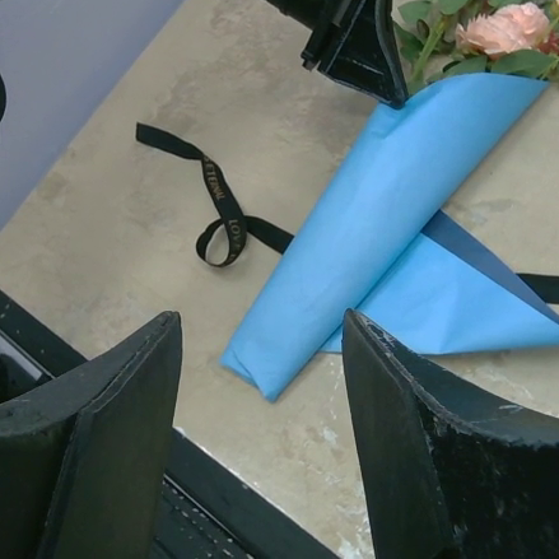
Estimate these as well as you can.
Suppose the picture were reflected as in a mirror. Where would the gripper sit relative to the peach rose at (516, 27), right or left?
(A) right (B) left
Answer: A
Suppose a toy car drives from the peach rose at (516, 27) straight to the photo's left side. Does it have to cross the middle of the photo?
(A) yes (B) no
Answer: A
